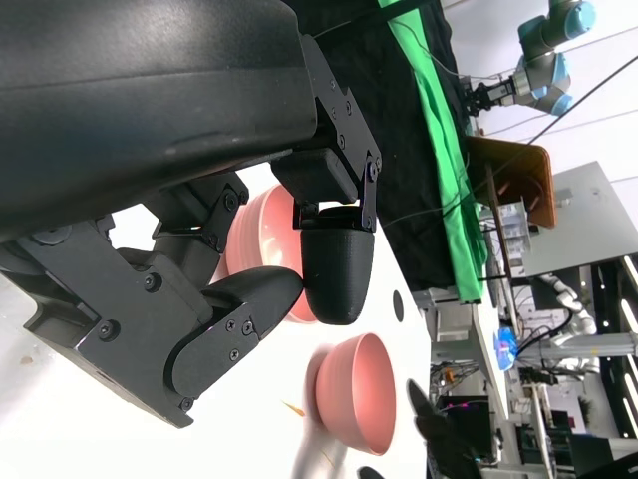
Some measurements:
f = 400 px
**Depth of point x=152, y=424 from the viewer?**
around 0.236 m

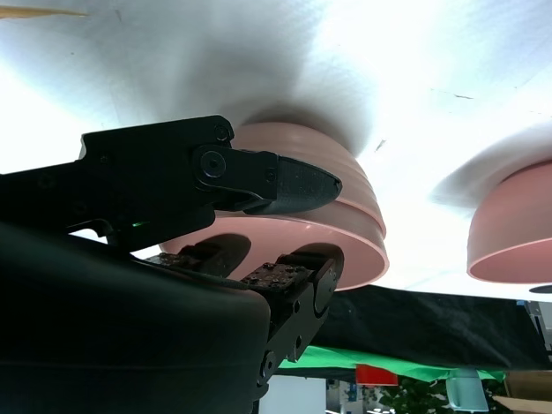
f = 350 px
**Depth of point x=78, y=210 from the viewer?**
around 0.070 m

